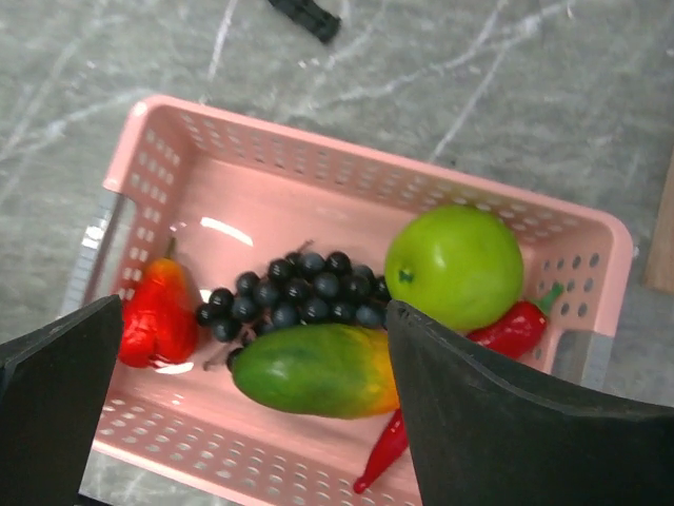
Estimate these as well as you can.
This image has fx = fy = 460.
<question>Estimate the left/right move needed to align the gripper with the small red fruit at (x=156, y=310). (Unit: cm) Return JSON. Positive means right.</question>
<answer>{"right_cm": -6.7}</answer>
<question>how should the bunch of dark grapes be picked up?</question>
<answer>gently, without squeezing hard</answer>
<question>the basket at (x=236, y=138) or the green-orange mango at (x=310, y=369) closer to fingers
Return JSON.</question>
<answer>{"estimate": "green-orange mango"}</answer>
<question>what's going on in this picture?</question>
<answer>a gripper is held over a pink plastic basket of fruit and vegetables, including dark grapes, a green apple and a red chili pepper, on a grey marbled surface.</answer>
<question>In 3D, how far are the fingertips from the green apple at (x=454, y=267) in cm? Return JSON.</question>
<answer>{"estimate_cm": 15.3}</answer>
